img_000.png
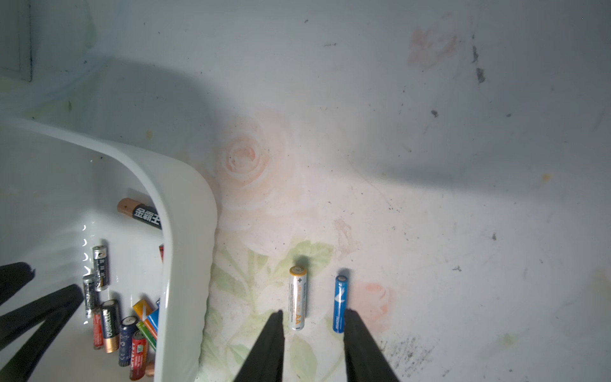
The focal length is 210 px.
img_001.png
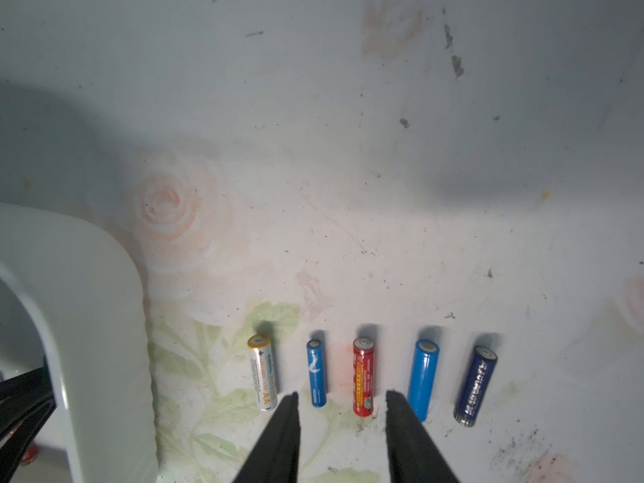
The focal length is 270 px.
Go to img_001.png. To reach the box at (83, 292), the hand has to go left.
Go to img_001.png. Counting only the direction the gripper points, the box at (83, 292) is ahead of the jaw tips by 4.5 cm.
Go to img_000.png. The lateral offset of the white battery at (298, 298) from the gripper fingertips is 0.8 cm to the left.
